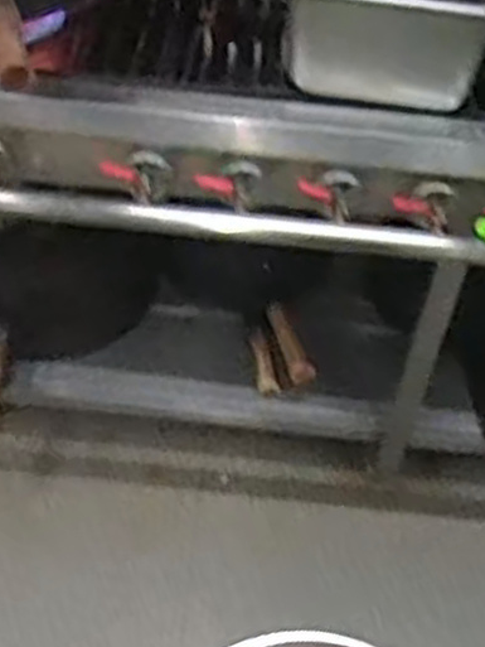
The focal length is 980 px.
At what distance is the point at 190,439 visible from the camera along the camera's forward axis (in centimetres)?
172.7

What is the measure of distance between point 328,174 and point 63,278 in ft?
1.856

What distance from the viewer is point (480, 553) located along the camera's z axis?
168.5 cm

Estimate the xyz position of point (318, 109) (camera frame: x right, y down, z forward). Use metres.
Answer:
(0.093, -0.263, 1.237)

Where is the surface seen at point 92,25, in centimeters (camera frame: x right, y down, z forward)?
(-18.9, -37.2, 126.5)

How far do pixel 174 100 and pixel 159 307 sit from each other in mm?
437

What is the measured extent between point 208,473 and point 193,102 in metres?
0.699

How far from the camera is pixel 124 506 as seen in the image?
169.4 centimetres

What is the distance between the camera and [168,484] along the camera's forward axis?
1709mm

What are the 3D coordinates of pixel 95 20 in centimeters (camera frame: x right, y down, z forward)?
(-18.6, -37.8, 126.3)

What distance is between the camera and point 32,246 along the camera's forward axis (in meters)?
1.540

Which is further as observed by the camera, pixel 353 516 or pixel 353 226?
pixel 353 516

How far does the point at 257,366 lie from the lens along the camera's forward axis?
64.65 inches

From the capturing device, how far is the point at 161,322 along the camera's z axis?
162.5 cm

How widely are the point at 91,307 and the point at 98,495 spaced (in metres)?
0.338

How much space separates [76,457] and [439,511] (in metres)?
0.636

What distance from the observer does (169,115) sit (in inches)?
49.65

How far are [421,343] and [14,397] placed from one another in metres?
0.665

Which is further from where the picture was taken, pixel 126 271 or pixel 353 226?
pixel 126 271

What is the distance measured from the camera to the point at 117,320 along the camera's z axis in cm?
160.7
